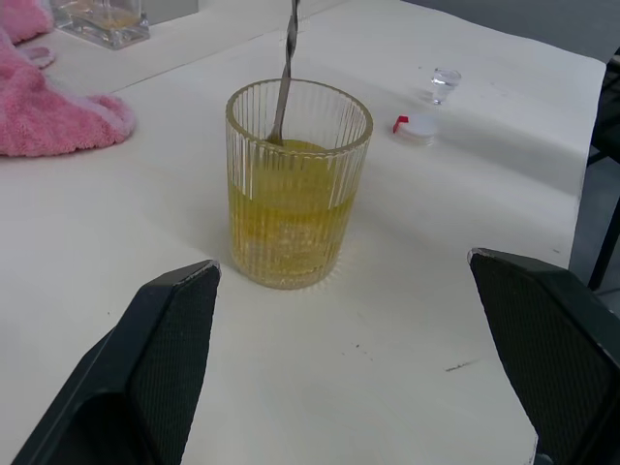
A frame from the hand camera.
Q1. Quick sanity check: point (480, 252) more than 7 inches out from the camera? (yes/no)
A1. No

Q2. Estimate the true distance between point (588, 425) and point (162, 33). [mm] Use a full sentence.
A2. The distance from point (588, 425) to point (162, 33) is 520 millimeters.

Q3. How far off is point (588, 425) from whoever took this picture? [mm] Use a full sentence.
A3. Measured from the camera, point (588, 425) is 61 millimeters away.

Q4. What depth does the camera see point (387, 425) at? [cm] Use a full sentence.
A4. Point (387, 425) is at a depth of 17.0 centimeters.

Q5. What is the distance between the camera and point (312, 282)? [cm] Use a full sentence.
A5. The distance between the lens and point (312, 282) is 22.1 centimeters.

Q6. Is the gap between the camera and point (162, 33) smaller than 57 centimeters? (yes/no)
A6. Yes

